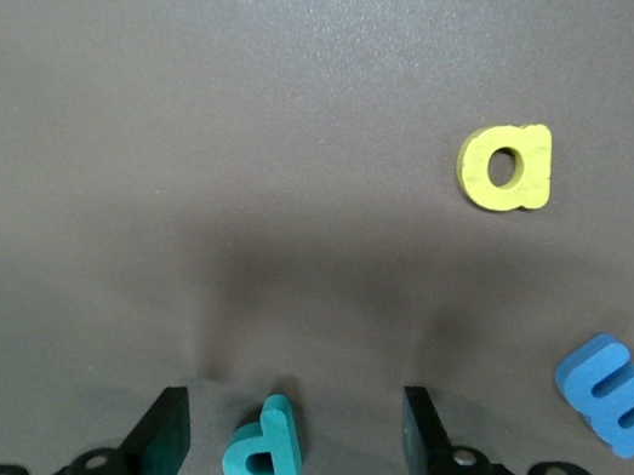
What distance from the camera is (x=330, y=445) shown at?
0.539 ft

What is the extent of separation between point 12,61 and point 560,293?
7.29 inches

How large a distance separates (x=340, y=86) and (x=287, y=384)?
9.9 centimetres

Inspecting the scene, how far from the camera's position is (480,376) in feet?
0.506

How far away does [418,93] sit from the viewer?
0.449 feet

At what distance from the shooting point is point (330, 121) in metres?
0.141

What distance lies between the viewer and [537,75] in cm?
13.3

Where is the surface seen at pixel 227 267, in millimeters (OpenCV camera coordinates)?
(-29, 10, 153)

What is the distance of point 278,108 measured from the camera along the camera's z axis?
0.462ft

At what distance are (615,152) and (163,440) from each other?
0.155m

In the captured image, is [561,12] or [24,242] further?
[24,242]

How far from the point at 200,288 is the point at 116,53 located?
0.077m

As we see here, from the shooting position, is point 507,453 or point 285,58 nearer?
point 285,58

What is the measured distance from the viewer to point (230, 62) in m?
0.139

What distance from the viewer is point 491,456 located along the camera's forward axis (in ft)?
0.526

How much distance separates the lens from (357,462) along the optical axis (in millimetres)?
165

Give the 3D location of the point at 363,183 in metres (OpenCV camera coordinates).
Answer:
(0.014, -0.017, 0.144)

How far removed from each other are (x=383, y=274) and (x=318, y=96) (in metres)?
0.059

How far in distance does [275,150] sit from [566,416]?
12.9 centimetres

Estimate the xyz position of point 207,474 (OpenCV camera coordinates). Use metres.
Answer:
(-0.039, 0.086, 0.171)
